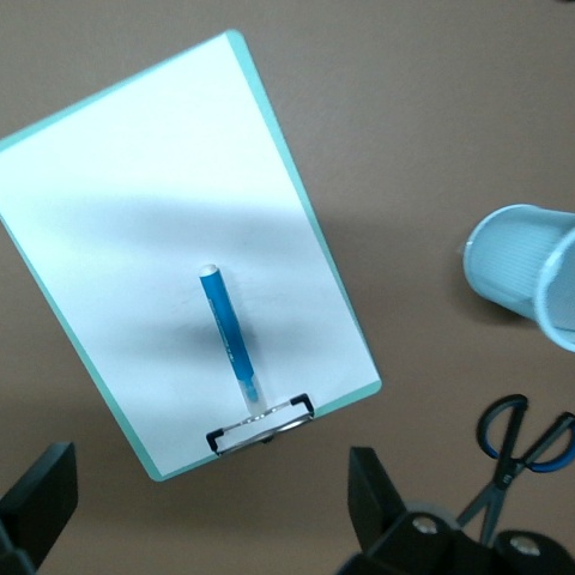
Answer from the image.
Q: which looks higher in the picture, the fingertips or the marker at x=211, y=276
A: The marker at x=211, y=276.
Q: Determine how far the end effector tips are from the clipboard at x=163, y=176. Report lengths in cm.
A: 24.3cm.
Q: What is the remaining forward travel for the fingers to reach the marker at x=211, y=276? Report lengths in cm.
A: 20.1cm.
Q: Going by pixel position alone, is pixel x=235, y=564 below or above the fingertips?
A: Below.
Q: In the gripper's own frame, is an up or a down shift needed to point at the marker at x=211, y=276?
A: Up.
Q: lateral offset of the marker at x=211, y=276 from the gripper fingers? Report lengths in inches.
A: Left: 0.6in.
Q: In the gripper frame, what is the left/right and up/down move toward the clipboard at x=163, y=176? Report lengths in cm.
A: Left: 5.1cm and up: 12.3cm.
